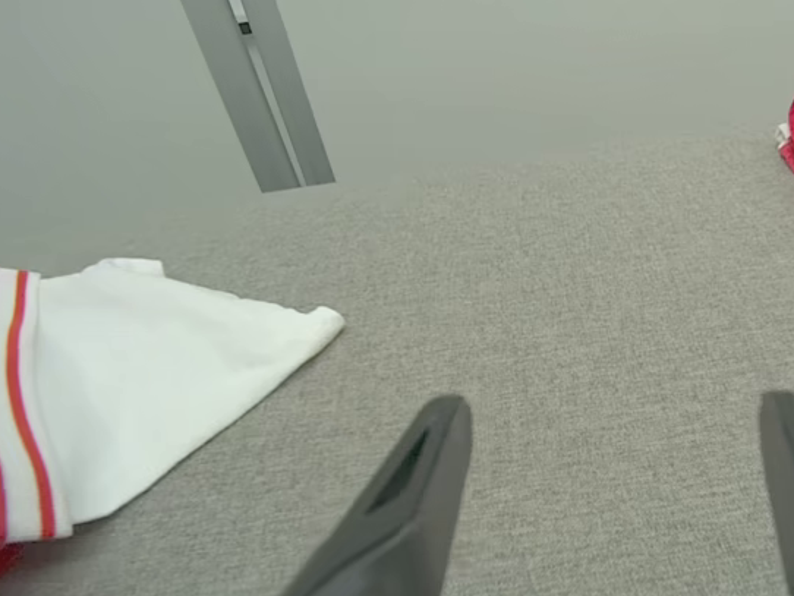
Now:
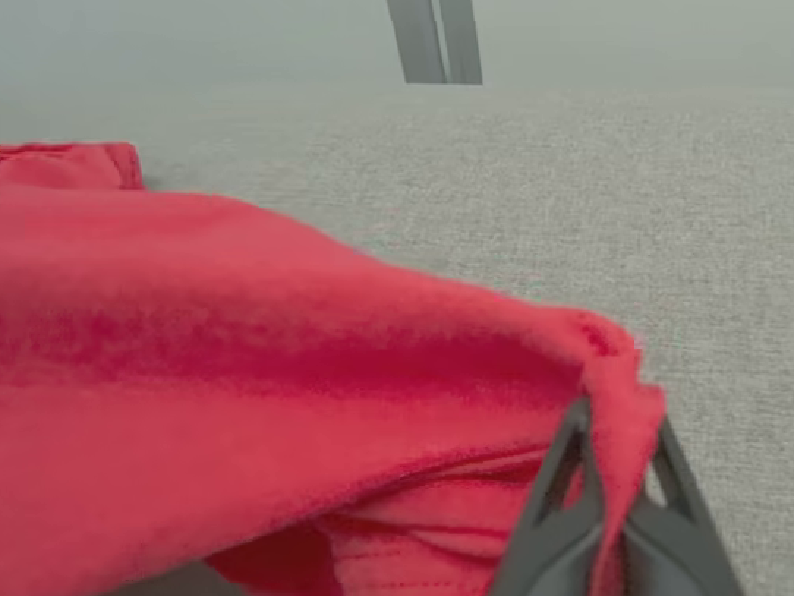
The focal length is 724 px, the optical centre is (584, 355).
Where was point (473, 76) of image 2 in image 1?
[326, 178]
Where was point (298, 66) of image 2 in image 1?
[158, 201]
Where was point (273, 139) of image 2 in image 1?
[156, 252]
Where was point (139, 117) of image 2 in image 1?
[24, 257]
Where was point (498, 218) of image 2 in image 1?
[368, 276]
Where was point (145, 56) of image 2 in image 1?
[1, 216]
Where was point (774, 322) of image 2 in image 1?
[599, 307]
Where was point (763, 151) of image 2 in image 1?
[579, 190]
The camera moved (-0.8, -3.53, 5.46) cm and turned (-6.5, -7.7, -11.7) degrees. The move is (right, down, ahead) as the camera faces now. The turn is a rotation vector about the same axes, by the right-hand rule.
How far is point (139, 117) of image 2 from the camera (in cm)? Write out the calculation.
Same point in image 1: (24, 257)
Lens distortion: too large to triangulate
Depth by eye ≈ 35.8 cm
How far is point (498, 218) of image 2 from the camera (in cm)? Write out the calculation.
Same point in image 1: (368, 276)
Lens distortion: small
With the camera's turn undone = (368, 276) rotated by (6.5, 7.7, 11.7) degrees = (495, 163)
Disparity in y = 163 - 218 = -55 px
Pixels from centre = 163 - 355 = -192 px
Depth = (focal length * move down - pixels from centre * move ahead) / disparity = (724 * (-3.53) - (-192) * 5.46) / (-55) = (-2555.72 - (-1048.32)) / (-55) = -1507.4 / (-55) = 27.4 cm
